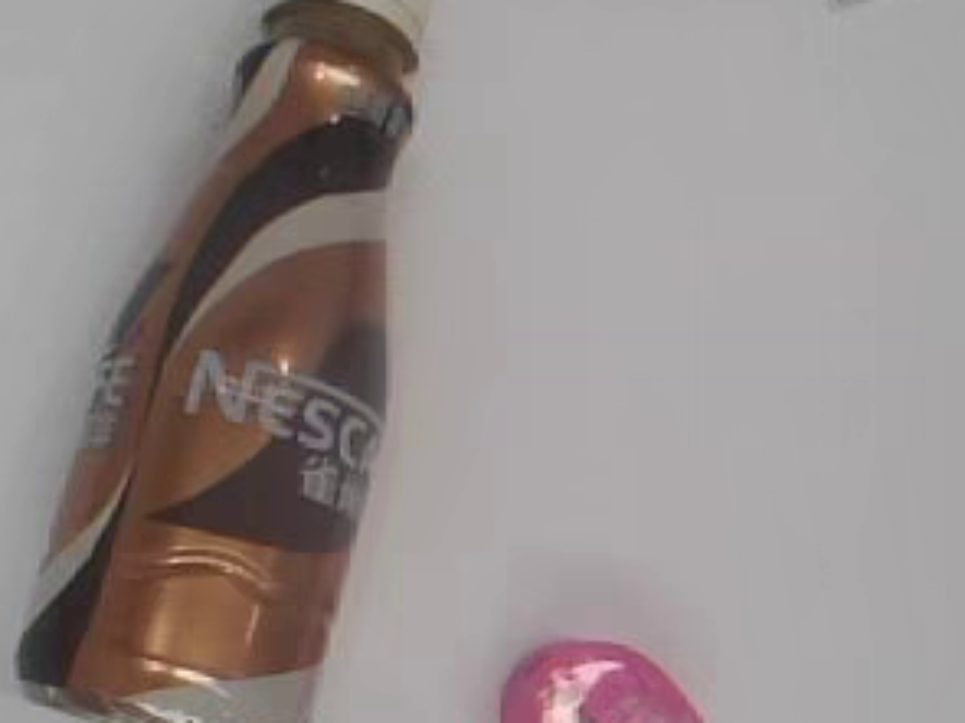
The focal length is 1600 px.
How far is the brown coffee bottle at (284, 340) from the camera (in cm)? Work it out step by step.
True size: about 5.0 cm
Opposite edges: (127, 298), (383, 367)
Size in pixels = sqrt((383 - 127)^2 + (367 - 298)^2) = 265 px
Distance = focal length * true size / size in pixels = 1600 * 5.0 / 265 = 30.2 cm
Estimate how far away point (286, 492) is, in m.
0.291
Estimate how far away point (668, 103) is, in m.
0.366
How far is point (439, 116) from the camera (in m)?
0.358
